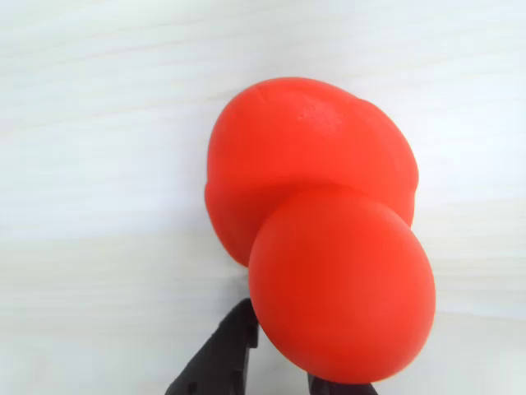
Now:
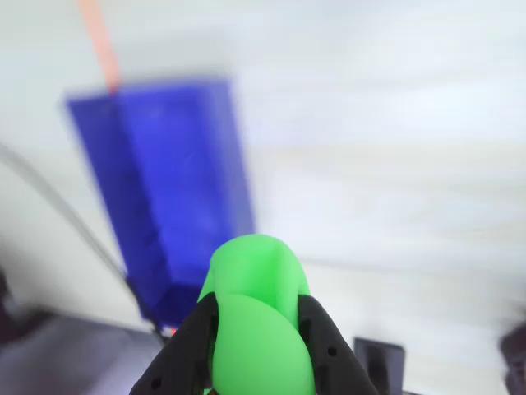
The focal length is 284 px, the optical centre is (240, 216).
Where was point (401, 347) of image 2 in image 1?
out of view
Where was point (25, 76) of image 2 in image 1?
out of view
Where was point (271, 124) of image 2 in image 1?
out of view
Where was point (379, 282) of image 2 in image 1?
out of view
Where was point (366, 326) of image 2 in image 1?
out of view
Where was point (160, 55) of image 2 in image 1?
out of view
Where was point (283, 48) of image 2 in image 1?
out of view
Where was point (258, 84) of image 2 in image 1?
out of view
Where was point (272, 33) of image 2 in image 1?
out of view
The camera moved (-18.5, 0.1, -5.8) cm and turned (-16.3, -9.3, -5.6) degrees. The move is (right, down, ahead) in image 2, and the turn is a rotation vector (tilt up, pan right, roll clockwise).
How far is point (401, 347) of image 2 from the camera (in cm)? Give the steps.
Match in image 1: out of view, so can't triangulate
Depth ≈ 27.2 cm
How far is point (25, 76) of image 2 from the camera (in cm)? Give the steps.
Match in image 1: out of view, so can't triangulate
Depth ≈ 32.6 cm
